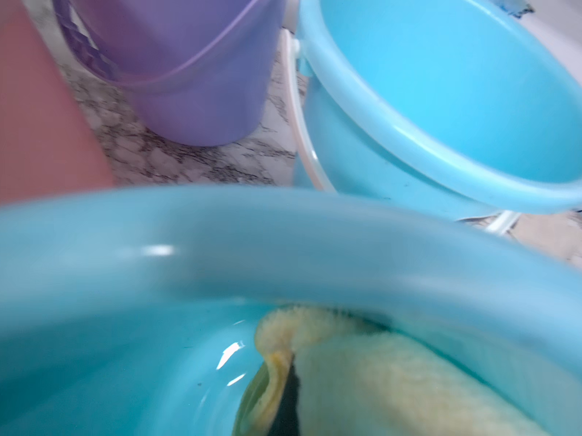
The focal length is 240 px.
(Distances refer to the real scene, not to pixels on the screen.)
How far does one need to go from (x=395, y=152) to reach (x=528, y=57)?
16.8 cm

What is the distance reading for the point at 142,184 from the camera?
0.260m

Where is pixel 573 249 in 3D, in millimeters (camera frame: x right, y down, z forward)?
(441, 46, 343)

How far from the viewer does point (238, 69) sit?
7.21 inches

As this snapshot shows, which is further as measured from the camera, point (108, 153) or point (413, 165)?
point (108, 153)

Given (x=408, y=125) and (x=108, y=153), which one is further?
(x=108, y=153)

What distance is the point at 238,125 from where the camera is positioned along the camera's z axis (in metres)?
0.248

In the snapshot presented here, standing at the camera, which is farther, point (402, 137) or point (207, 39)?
point (207, 39)

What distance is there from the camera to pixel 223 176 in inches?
11.04

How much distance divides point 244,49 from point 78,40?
12.0 centimetres

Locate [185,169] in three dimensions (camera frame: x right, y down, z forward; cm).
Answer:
(-11.2, -5.0, 27.6)

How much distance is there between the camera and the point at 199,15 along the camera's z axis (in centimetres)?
15.2

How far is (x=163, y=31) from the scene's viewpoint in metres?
0.162

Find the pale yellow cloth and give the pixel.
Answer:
(395, 377)

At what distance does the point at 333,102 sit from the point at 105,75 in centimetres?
18.6

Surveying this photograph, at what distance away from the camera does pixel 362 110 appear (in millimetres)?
94

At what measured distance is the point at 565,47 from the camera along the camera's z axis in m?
0.297
